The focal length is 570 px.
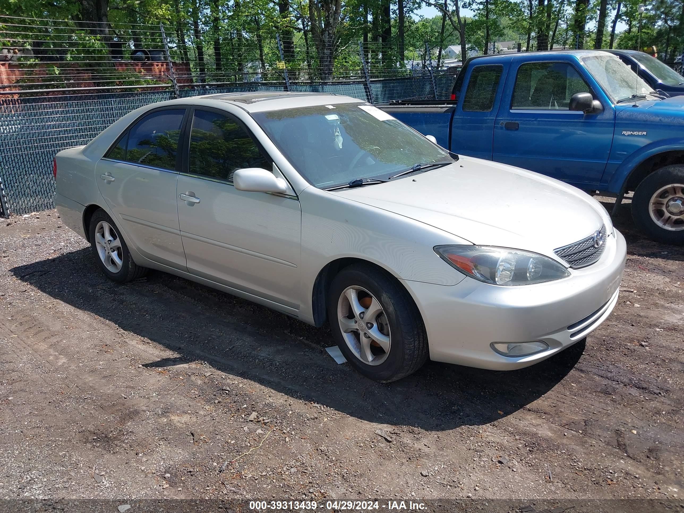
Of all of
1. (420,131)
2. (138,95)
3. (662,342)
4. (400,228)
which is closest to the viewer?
(400,228)

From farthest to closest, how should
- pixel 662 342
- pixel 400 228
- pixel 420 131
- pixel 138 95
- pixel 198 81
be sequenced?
1. pixel 198 81
2. pixel 138 95
3. pixel 420 131
4. pixel 662 342
5. pixel 400 228

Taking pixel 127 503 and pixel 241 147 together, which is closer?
pixel 127 503

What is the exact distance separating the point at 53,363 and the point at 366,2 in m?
27.9

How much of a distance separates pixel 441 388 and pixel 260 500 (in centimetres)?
136

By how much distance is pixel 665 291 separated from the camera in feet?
15.9

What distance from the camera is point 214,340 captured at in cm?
433

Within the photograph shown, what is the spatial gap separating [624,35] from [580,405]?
29.6 meters

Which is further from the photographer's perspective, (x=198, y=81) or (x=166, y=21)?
(x=166, y=21)

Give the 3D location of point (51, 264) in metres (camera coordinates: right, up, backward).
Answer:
(-3.19, -0.09, -6.29)

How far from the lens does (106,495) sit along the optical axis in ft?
9.06

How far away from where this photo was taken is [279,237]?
3.86 meters

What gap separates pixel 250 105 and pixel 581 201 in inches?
99.2

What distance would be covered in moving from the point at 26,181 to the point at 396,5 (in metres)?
29.5

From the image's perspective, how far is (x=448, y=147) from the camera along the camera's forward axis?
7.39 meters

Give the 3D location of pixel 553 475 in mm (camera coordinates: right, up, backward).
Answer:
(1016, -1055, -2752)

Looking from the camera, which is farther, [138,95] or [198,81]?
[198,81]

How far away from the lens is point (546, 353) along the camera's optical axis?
3.19 meters

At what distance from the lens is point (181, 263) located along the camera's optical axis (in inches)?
186

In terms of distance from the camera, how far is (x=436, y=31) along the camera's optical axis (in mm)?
38031

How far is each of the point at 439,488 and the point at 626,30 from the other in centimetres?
3381

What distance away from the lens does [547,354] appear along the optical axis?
3201 mm

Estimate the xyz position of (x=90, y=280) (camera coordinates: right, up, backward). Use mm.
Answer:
(-2534, -239, -5762)
